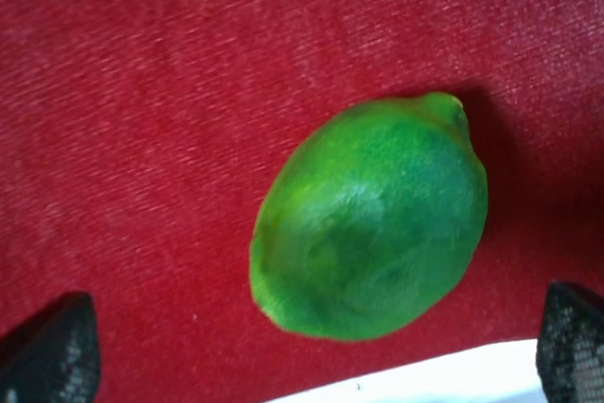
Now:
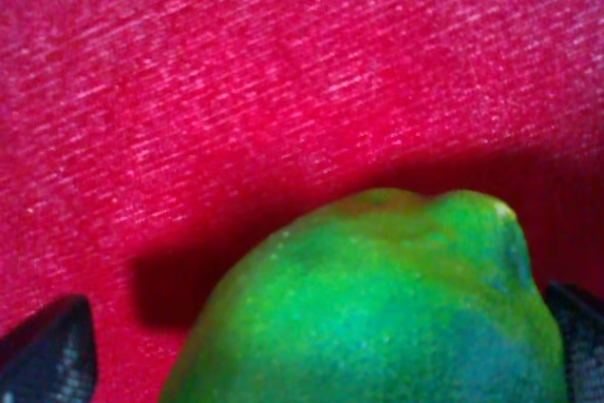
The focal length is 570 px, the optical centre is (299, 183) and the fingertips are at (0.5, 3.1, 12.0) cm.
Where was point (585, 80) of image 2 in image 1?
[507, 47]
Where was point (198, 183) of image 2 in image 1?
[278, 103]
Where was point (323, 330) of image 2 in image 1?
[364, 138]
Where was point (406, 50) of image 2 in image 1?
[407, 25]
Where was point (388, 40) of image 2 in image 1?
[397, 18]
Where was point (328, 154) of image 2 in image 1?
[358, 86]
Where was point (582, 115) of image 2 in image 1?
[506, 68]
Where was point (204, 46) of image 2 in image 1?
[293, 17]
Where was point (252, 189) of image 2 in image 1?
[310, 107]
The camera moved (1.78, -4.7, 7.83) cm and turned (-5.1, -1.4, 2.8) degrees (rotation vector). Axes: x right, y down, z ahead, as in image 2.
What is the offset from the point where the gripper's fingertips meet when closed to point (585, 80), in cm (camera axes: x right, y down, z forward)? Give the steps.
Same point in image 1: (507, 47)
Lens distortion: small
With the camera's turn undone = (507, 47) rotated by (5.1, 1.4, -2.8) degrees = (520, -20)
Shift in y = -20 - 80 = -100 px
Pixels from centre = -20 - 183 = -203 px
Depth = (focal length * move down - pixels from centre * move ahead) / shift = (570 * (-4.7) - (-203) * 7.83) / (-100) = (-2679 - (-1589.49)) / (-100) = -1089.51 / (-100) = 10.9 cm
Right of the camera = (x - centre x) * depth / focal length = (585 - 299) * 10.9 / 570 = 5.5 cm
Down from the camera = (y - centre y) * depth / focal length = (80 - 183) * 10.9 / 570 = -2.0 cm
Offset = (right, down, depth) - fingertips = (5.5, -2.0, 10.9) - (0.5, 3.1, 12.0) = (5.0, -5.1, -1.1) cm
Between the fingers? no
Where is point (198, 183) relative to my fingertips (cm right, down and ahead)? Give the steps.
Same point in image 1: (278, 103)
Lens distortion: small
With the camera's turn undone = (278, 103) rotated by (5.1, 1.4, -2.8) degrees = (287, 51)
Shift in y = 51 - 183 = -132 px
Pixels from centre = 51 - 183 = -132 px
Depth = (focal length * move down - pixels from centre * move ahead) / shift = (570 * (-4.7) - (-132) * 7.83) / (-132) = (-2679 - (-1033.56)) / (-132) = -1645.44 / (-132) = 12.5 cm
Right of the camera = (x - centre x) * depth / focal length = (198 - 299) * 12.5 / 570 = -2.2 cm
Down from the camera = (y - centre y) * depth / focal length = (183 - 183) * 12.5 / 570 = 0.0 cm
Offset = (right, down, depth) - fingertips = (-2.2, 0.0, 12.5) - (0.5, 3.1, 12.0) = (-2.7, -3.1, 0.5) cm
Between the fingers? no
